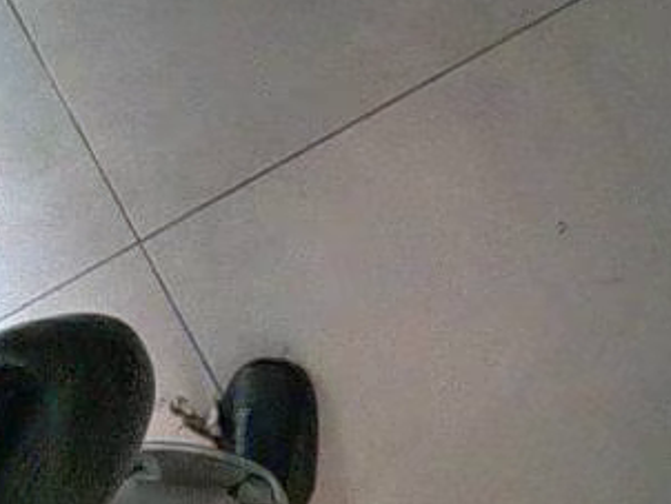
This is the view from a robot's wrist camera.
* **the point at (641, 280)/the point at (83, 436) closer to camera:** The point at (83, 436)
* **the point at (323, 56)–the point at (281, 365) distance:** 0.215 metres
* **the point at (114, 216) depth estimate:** 0.631 metres
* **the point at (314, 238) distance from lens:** 0.627 metres
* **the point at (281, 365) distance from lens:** 0.617 metres
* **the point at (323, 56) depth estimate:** 0.627 metres
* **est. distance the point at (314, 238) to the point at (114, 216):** 0.140 metres
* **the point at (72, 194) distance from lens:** 0.631 metres
